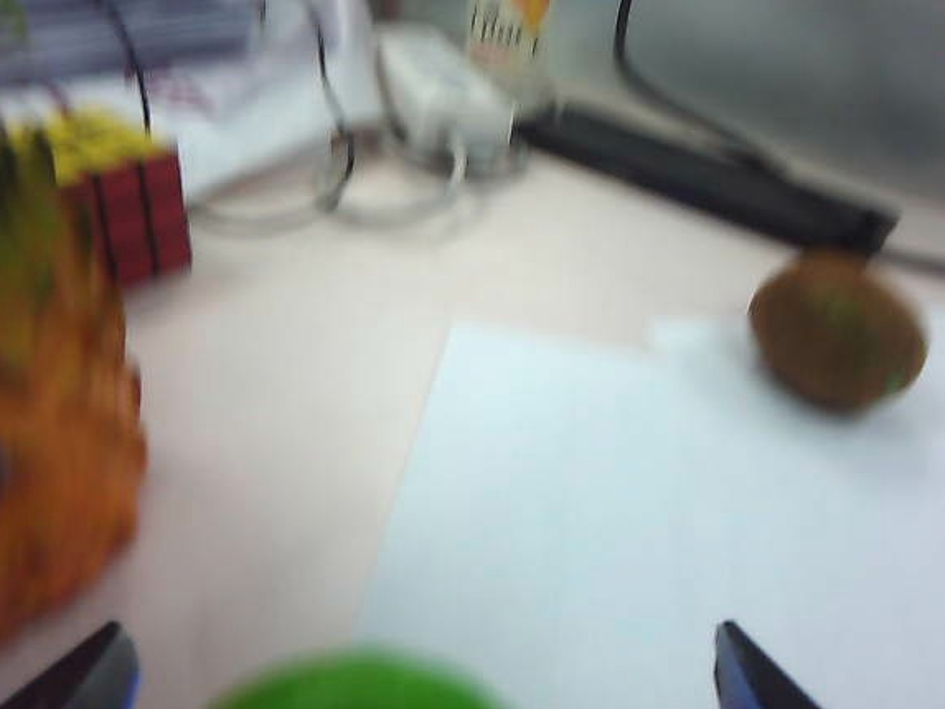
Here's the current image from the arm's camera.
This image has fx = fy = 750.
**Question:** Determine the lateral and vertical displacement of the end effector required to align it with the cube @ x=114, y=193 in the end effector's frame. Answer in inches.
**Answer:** In the gripper's frame, pointing the fingers straight at the cube @ x=114, y=193 calls for a shift of 5.9 inches left and 1.1 inches down.

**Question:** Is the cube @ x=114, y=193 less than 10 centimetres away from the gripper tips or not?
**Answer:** No.

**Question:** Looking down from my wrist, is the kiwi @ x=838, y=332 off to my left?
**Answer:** No.

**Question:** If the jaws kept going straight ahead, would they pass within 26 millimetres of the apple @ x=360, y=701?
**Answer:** No.

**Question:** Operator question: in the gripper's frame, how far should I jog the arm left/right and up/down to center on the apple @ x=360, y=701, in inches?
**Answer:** To center the apple @ x=360, y=701 on the tool axis, the gripper moves 0.5 inches left and 1.5 inches down.

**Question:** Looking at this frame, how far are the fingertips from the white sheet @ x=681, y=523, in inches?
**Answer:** The straight-line distance between the gripper tips and the white sheet @ x=681, y=523 is 6.9 inches.

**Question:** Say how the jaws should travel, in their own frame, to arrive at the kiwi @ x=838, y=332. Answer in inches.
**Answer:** In the end effector's own frame, reaching the kiwi @ x=838, y=332 takes a move of 5.5 inches right, 2.7 inches down and 7.5 inches forward.

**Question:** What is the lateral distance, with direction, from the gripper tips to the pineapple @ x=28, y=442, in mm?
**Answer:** I need to move sideways to line up with the pineapple @ x=28, y=442, and the move is 89 millimetres left.

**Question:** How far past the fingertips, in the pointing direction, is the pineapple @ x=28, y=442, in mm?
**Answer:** The fingertips would come level with the pineapple @ x=28, y=442 after a forward move of 59 millimetres.

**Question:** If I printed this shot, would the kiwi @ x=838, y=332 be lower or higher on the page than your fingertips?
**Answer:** In the shot, the kiwi @ x=838, y=332 appears higher than the fingertips.

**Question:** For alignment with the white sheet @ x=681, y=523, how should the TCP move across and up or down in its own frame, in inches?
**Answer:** The in-plane displacement from the gripper axis to the white sheet @ x=681, y=523 amounts to 2.8 inches right and 4.1 inches down.

